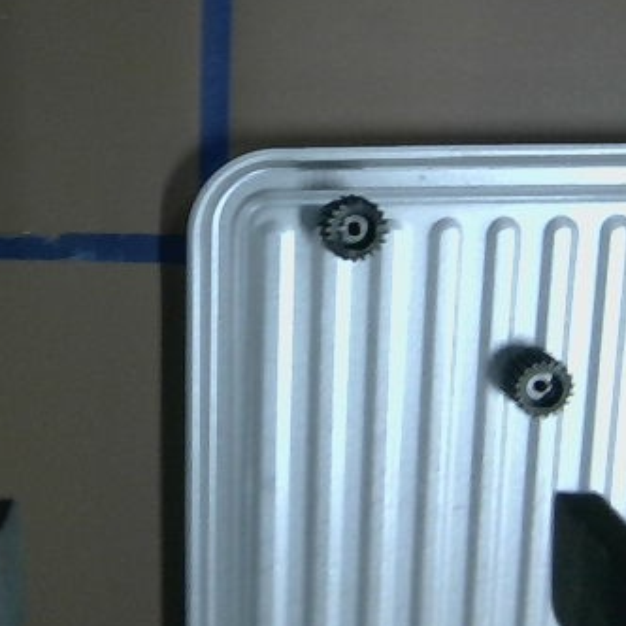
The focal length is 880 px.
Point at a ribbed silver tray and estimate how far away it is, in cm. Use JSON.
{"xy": [372, 487], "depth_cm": 31.5}
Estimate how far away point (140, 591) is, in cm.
32.2
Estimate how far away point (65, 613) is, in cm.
32.3
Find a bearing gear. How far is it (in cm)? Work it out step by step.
Position in the image: (351, 227)
Endpoints: (328, 203), (374, 250)
Apparent size = √((374 − 328)² + (250 − 203)²) = 66 px
True size ≈ 2.1 cm
Depth = focal length × true size ÷ apparent size = 880 × 2.1 ÷ 66 = 28.0 cm
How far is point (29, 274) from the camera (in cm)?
30.0
